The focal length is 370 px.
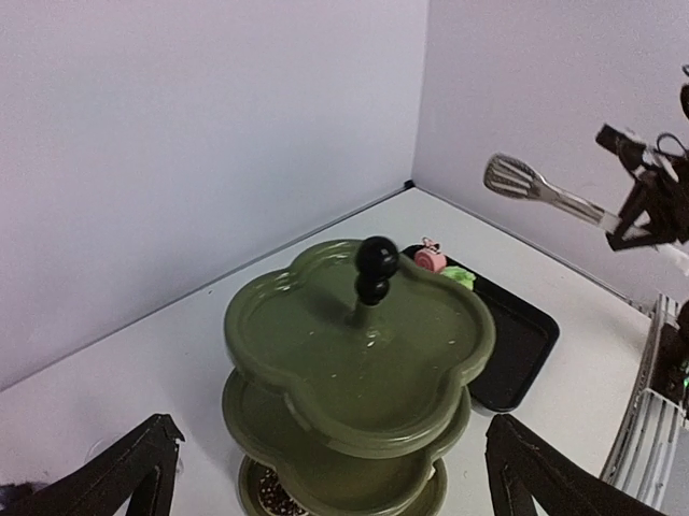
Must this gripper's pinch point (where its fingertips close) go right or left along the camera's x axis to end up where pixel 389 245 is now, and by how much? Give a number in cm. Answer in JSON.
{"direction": "right", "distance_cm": 3.5}

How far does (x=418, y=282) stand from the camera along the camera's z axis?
31.4 centimetres

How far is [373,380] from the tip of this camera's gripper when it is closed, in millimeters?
148

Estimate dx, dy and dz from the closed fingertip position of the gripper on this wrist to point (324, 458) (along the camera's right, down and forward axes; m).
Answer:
(-0.008, 0.130, 0.197)

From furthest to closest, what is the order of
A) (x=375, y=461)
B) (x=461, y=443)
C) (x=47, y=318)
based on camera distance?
(x=47, y=318) > (x=461, y=443) > (x=375, y=461)

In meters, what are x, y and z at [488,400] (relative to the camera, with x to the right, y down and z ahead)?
(0.223, 0.215, 0.471)

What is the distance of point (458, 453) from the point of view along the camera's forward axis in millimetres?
413

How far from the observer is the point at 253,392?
0.34 m

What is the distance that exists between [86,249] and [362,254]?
47.5 cm

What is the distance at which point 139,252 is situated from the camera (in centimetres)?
55.2

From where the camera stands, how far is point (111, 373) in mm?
492

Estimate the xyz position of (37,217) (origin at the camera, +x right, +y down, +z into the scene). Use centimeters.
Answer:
(-42.4, -5.0, 40.3)

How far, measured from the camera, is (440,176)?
3.123 feet

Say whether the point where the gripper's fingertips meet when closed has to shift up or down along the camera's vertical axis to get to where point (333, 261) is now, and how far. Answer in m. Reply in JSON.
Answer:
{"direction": "up", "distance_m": 0.044}

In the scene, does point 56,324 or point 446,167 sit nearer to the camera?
point 56,324

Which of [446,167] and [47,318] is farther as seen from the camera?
[446,167]

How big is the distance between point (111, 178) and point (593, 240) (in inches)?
37.32

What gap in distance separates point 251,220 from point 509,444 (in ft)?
2.15

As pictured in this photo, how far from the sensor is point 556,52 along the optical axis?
1.903ft

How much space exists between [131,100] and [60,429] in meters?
0.50

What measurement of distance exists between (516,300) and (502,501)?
0.61 metres

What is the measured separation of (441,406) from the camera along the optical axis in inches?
8.14

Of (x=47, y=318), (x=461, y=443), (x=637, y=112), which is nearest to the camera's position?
(x=461, y=443)

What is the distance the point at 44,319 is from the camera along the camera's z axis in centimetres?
46.5

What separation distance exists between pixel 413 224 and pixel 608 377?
53.9 centimetres

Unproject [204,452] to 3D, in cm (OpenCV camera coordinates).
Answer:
(-17.0, 26.0, 40.9)

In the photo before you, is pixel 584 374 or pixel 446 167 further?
pixel 446 167
